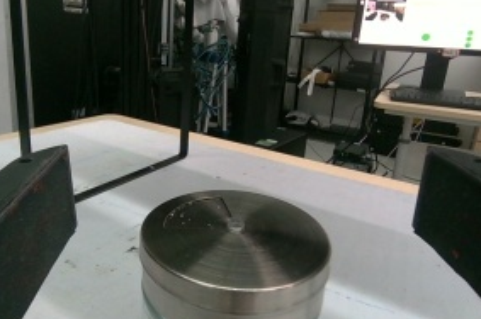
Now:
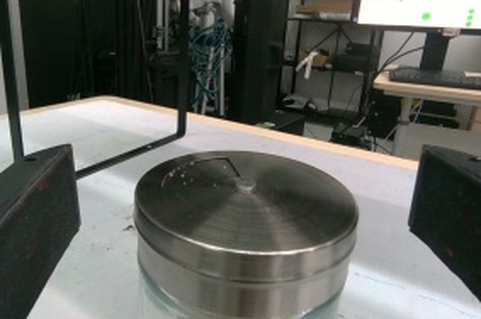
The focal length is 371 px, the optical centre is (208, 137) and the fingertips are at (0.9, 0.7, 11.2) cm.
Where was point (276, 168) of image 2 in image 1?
[263, 209]
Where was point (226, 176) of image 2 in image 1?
[219, 216]
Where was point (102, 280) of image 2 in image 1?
[106, 301]
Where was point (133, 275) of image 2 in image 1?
[135, 296]
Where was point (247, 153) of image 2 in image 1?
[239, 192]
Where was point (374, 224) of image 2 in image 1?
[368, 248]
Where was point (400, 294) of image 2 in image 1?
[389, 318]
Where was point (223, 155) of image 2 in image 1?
[218, 194]
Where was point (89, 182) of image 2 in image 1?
[94, 202]
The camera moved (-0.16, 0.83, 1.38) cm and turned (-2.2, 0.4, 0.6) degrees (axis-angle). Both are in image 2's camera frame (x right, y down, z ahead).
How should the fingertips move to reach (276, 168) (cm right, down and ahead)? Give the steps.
Same point in image 1: (263, 209)
Lens distortion: small
Without the rotation = (263, 209) rotated by (2.2, -0.4, -0.6) degrees = (261, 194)
Shift in y = 194 - 168 = 26 px
Pixels from centre = 194 - 137 = 57 px
Depth = (focal length * move down - pixels from centre * move ahead) / shift = (371 * 0.83 - 57 * 1.38) / 26 = (307.93 - 78.66) / 26 = 229.27 / 26 = 8.8 cm
Right of the camera = (x - centre x) * depth / focal length = (276 - 208) * 8.8 / 371 = 1.6 cm
Down from the camera = (y - centre y) * depth / focal length = (168 - 137) * 8.8 / 371 = 0.7 cm
Offset = (right, down, depth) - fingertips = (1.6, 0.7, 8.8) - (0.9, 0.7, 11.2) = (0.7, 0.0, -2.4) cm
Between the fingers? yes
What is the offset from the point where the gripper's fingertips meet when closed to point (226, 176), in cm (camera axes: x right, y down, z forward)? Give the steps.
Same point in image 1: (219, 216)
Lens distortion: small
Without the rotation = (219, 216) rotated by (2.2, -0.4, -0.6) degrees = (217, 201)
Shift in y = 201 - 176 = 25 px
Pixels from centre = 201 - 137 = 64 px
Depth = (focal length * move down - pixels from centre * move ahead) / shift = (371 * 0.83 - 64 * 1.38) / 25 = (307.93 - 88.32) / 25 = 219.61 / 25 = 8.8 cm
Right of the camera = (x - centre x) * depth / focal length = (226 - 208) * 8.8 / 371 = 0.4 cm
Down from the camera = (y - centre y) * depth / focal length = (176 - 137) * 8.8 / 371 = 0.9 cm
Offset = (right, down, depth) - fingertips = (0.4, 0.9, 8.8) - (0.9, 0.7, 11.2) = (-0.5, 0.2, -2.4) cm
Between the fingers? yes
